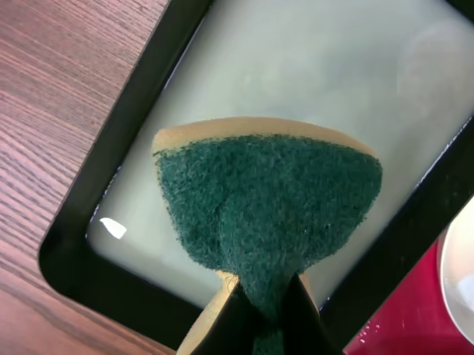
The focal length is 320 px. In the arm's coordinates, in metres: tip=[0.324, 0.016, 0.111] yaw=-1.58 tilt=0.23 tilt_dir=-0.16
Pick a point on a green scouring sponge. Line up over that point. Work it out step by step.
Green scouring sponge: at (269, 180)
Spot straight below the gripper: (267, 291)
Error right in the picture ~ 0.000 m
Error up in the picture ~ 0.037 m
Picture right, in the arm's axes = (cos(yaw), sin(yaw)) = (cos(-1.58), sin(-1.58)) = (-0.009, -1.000)
Picture up, in the arm's axes = (-sin(yaw), cos(yaw)) = (1.000, -0.009)
Move = error right * picture right + error up * picture up = 0.000 * (-0.009, -1.000) + 0.037 * (1.000, -0.009) = (0.037, 0.000) m
Goal = tip + move = (0.324, 0.016) + (0.037, 0.000) = (0.361, 0.016) m
Distance to move = sqrt(0.037**2 + 0.000**2) = 0.037 m
Lined up already (within 0.02 m)? 0.037 >= 0.02, so no
